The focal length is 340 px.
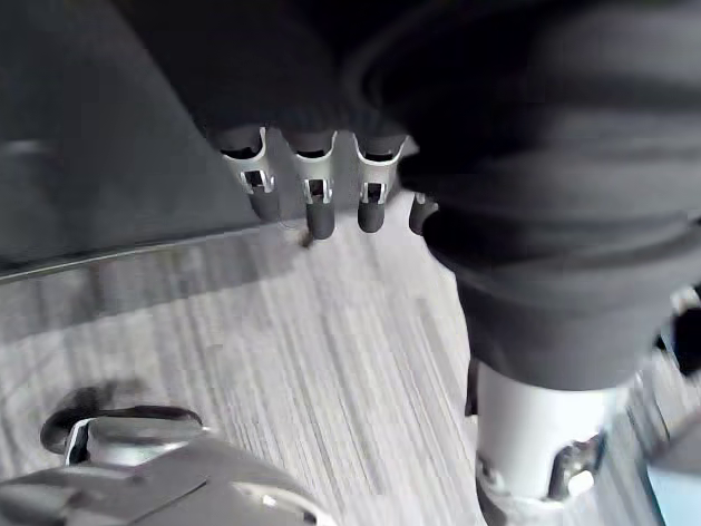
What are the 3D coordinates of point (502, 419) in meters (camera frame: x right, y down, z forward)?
(0.051, 0.052, 0.109)

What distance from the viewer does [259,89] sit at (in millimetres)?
72

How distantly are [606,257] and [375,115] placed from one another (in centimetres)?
5.7

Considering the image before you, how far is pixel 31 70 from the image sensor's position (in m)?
0.127

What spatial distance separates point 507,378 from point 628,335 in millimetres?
33

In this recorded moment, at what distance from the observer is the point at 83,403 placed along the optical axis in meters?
0.550

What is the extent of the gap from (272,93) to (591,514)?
117.3cm

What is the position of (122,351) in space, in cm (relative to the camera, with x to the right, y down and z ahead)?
(-40.0, 15.6, 59.1)

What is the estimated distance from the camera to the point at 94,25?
11.7 cm

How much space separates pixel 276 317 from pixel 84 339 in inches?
12.79

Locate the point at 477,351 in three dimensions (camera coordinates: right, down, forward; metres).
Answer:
(0.040, 0.028, 0.104)

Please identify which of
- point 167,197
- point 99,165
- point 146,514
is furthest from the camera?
point 167,197

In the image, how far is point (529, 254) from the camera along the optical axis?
68 mm

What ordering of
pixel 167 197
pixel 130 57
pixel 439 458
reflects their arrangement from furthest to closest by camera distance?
pixel 439 458, pixel 167 197, pixel 130 57

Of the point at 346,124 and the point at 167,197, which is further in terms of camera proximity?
the point at 167,197

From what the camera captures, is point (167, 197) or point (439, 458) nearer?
point (167, 197)

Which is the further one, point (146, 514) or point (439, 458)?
point (439, 458)

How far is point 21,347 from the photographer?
549mm

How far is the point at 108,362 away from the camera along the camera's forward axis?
578mm

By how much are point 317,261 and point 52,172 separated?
580 mm

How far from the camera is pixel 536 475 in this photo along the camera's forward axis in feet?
0.368

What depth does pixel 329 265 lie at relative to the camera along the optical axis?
76.8cm
